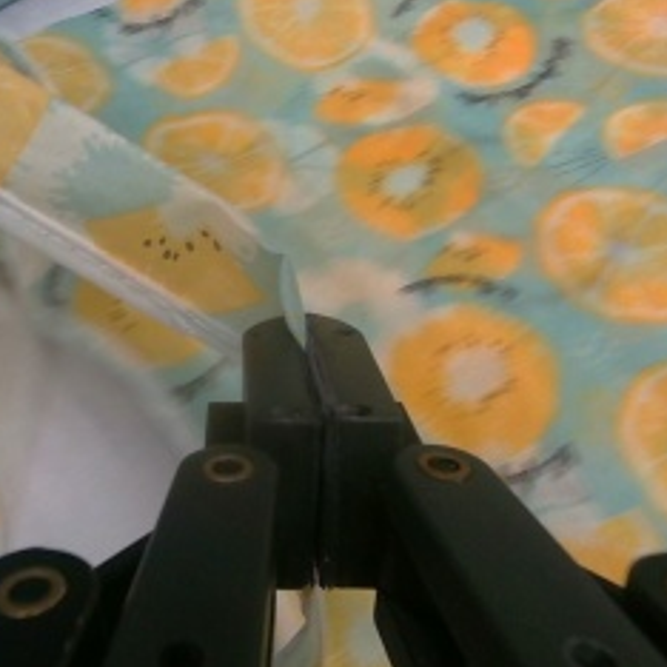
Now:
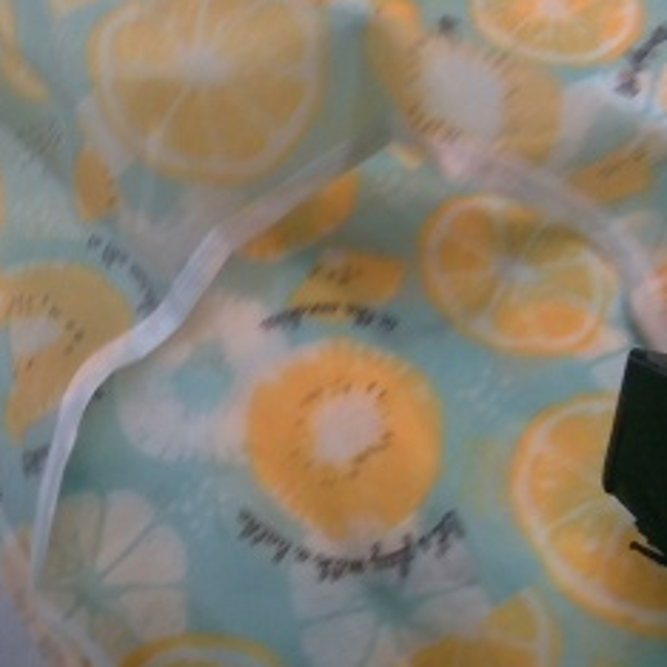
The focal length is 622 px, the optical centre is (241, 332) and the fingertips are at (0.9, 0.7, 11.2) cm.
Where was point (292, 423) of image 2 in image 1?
[428, 368]
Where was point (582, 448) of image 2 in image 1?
out of view
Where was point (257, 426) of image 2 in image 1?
[400, 368]
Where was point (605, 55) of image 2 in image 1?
out of view
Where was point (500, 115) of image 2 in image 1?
[605, 122]
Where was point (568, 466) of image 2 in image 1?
out of view
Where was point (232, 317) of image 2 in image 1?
[375, 283]
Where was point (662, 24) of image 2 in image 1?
out of view
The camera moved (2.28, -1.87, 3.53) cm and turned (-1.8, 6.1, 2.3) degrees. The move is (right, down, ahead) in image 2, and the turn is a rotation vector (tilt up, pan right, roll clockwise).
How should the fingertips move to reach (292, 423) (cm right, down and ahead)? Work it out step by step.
Match in image 1: (428, 368)
Lens distortion: small
Without the rotation = (428, 368) rotated by (1.8, -6.1, -2.3) degrees = (358, 342)
Parallax in y = 342 − 423 = -81 px
Pixels from centre = 342 − 332 = 10 px
Depth = (focal length × move down − pixels from centre × move ahead) ÷ parallax = (622 × (-1.87) − 10 × 3.53) ÷ (-81) = (-1163.14 − 35.3) ÷ (-81) = -1198.44 ÷ (-81) = 14.8 cm
Right of the camera = (x − centre x) × depth ÷ focal length = (292 − 241) × 14.8 ÷ 622 = 1.2 cm
Down from the camera = (y − centre y) × depth ÷ focal length = (423 − 332) × 14.8 ÷ 622 = 2.2 cm
From the fingertips = (right, down, depth) − fingertips = (1.2, 2.2, 14.8) − (0.9, 0.7, 11.2) = (0.3, 1.5, 3.6) cm
Between the fingers? no
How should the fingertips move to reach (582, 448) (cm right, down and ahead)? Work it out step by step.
Match in image 1: out of view, so can't triangulate
Depth by eye ≈ 14.3 cm
Right of the camera = (x − centre x) × depth ÷ focal length = (582 − 241) × 14.3 ÷ 622 = 7.8 cm
Down from the camera = (y − centre y) × depth ÷ focal length = (448 − 332) × 14.3 ÷ 622 = 2.7 cm
From the fingertips = (right, down, depth) − fingertips = (7.8, 2.7, 14.3) − (0.9, 0.7, 11.2) = (6.9, 2.0, 3.1) cm
Between the fingers? no
